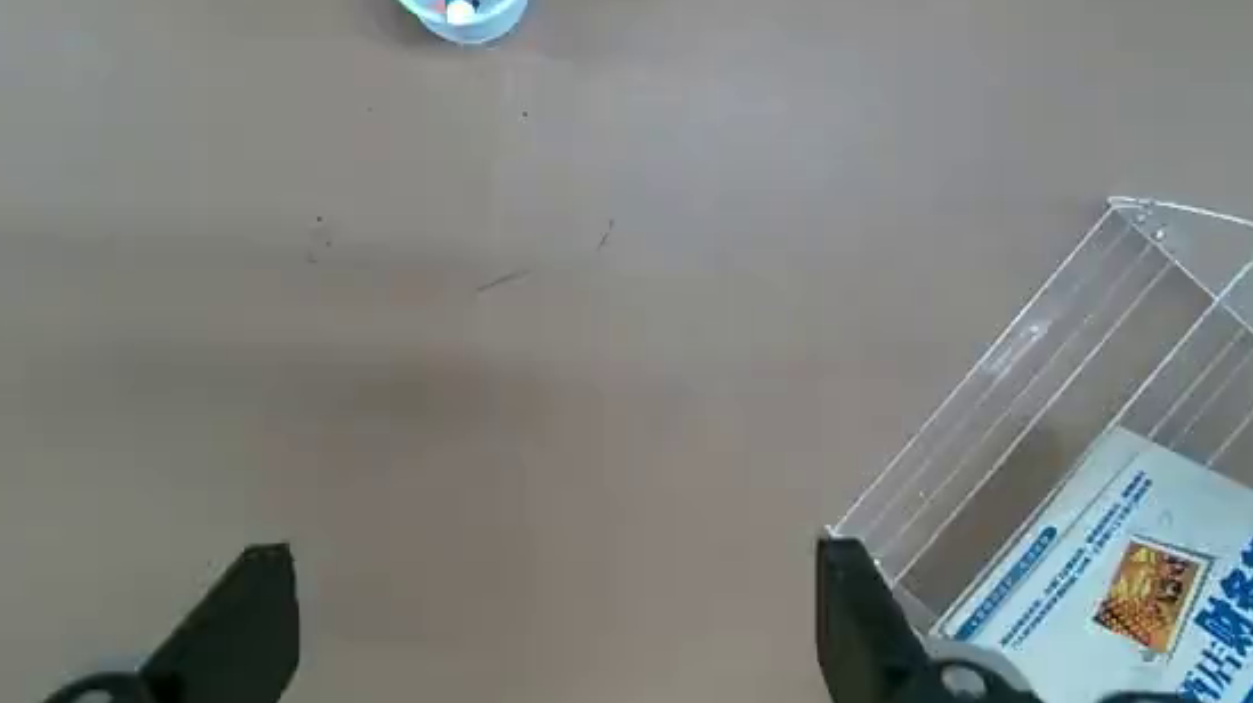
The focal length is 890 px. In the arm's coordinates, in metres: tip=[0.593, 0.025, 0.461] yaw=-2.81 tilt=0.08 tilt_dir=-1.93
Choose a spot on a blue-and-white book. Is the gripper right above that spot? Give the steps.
Blue-and-white book: at (1183, 599)
Going straight down, the gripper lands at: (567, 282)
Offset right in the picture ≈ 0.318 m
Offset up in the picture ≈ -0.152 m
Picture right, in the arm's axes = (cos(yaw), sin(yaw)) = (cos(-2.81), sin(-2.81)) = (-0.946, -0.326)
Picture up, in the arm's axes = (-sin(yaw), cos(yaw)) = (0.326, -0.946)
Move = offset right × picture right + offset up × picture up = 0.318 × (-0.946, -0.326) + (-0.152) × (0.326, -0.946) = (-0.350, 0.040) m
Target = tip + move = (0.593, 0.025) + (-0.350, 0.040) = (0.243, 0.065) m
Distance to move = √((-0.350)² + 0.040²) = 0.352 m
Lined up (within 0.02 m)? 0.352 ≥ 0.02, so no
